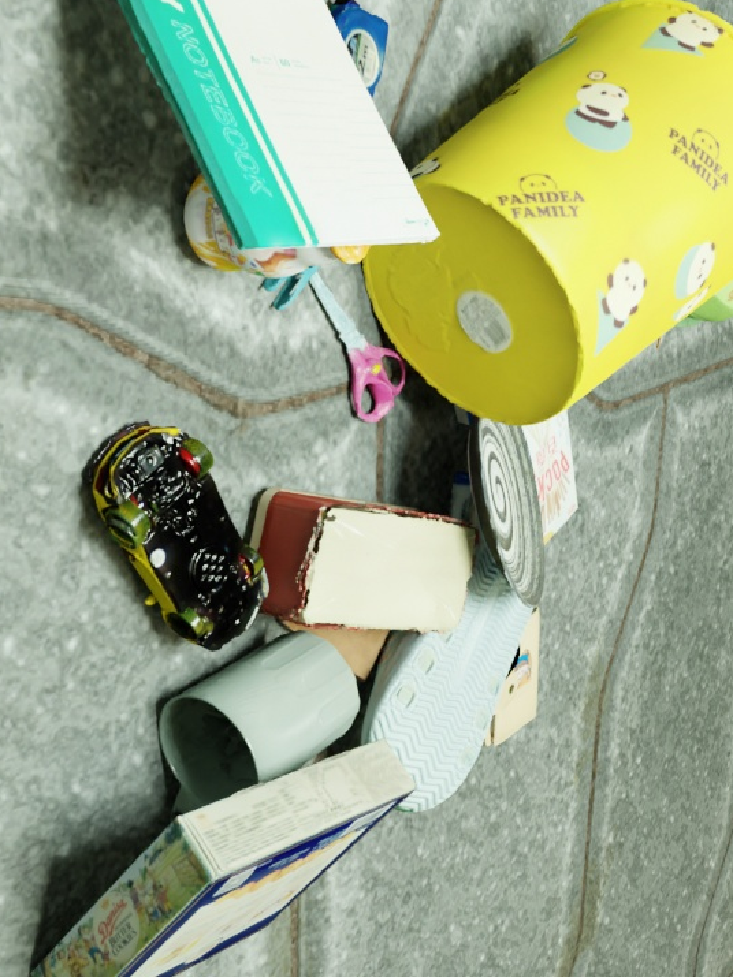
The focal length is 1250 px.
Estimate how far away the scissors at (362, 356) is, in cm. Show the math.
Opposite edges: (313, 270), (366, 422)
Real size across the view ≈ 11.1 cm
Apparent size = √((366 - 313)² + (422 - 270)²) = 161 px
Distance = focal length · real size / apparent size = 1250 · 11.1 / 161 = 86.2 cm
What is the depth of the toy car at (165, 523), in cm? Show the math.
Opposite edges: (122, 427), (239, 636)
Real size across the view ≈ 14.1 cm
Apparent size = √((239 - 122)² + (636 - 427)²) = 240 px
Distance = focal length · real size / apparent size = 1250 · 14.1 / 240 = 73.4 cm
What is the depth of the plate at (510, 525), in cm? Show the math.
Opposite edges: (499, 423), (524, 604)
Real size across the view ≈ 13.9 cm
Apparent size = √((524 - 499)² + (604 - 423)²) = 183 px
Distance = focal length · real size / apparent size = 1250 · 13.9 / 183 = 94.9 cm
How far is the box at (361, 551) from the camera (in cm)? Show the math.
Opposite edges: (248, 542), (471, 575)
Real size across the view ≈ 15.4 cm
Apparent size = √((471 - 248)² + (575 - 542)²) = 225 px
Distance = focal length · real size / apparent size = 1250 · 15.4 / 225 = 85.6 cm
